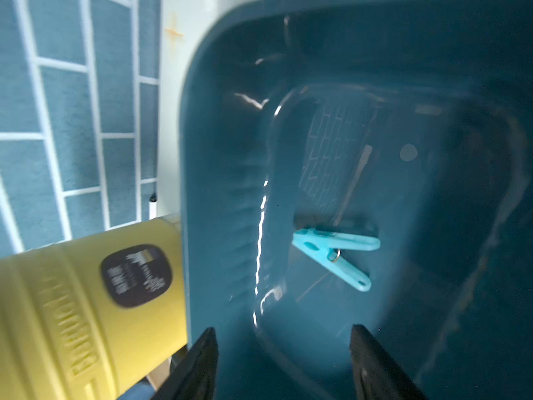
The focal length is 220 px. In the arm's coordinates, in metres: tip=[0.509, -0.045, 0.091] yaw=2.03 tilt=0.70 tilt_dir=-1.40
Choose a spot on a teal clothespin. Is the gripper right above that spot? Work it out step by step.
Teal clothespin: pixel (335, 254)
Where the gripper would land: (344, 269)
Gap right in the image: about -0.008 m
Gap up in the image: about 0.007 m
Image right, in the arm's axes = (cos(yaw), sin(yaw)) = (cos(2.03), sin(2.03)) = (-0.443, 0.896)
Image up, in the arm's axes = (-sin(yaw), cos(yaw)) = (-0.896, -0.443)
Move = gap right * image right + gap up * image up = -0.008 * (-0.443, 0.896) + 0.007 * (-0.896, -0.443) = (-0.003, -0.010) m
Target = tip + move = (0.509, -0.045) + (-0.003, -0.010) = (0.506, -0.055) m
Distance to move = sqrt((-0.003)^2 + (-0.010)^2) = 0.010 m
Lined up (within 0.02 m)? 0.010 < 0.02, so yes
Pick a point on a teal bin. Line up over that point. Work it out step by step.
Teal bin: pixel (219, 173)
Where the gripper would land: (344, 269)
Gap right in the image: about -0.072 m
Gap up in the image: about 0.055 m
Image right, in the arm's axes = (cos(yaw), sin(yaw)) = (cos(2.03), sin(2.03)) = (-0.443, 0.896)
Image up, in the arm's axes = (-sin(yaw), cos(yaw)) = (-0.896, -0.443)
Move = gap right * image right + gap up * image up = -0.072 * (-0.443, 0.896) + 0.055 * (-0.896, -0.443) = (-0.017, -0.089) m
Target = tip + move = (0.509, -0.045) + (-0.017, -0.089) = (0.492, -0.134) m
Distance to move = sqrt((-0.017)^2 + (-0.089)^2) = 0.091 m
Lined up already (within 0.02 m)? 0.091 >= 0.02, so no
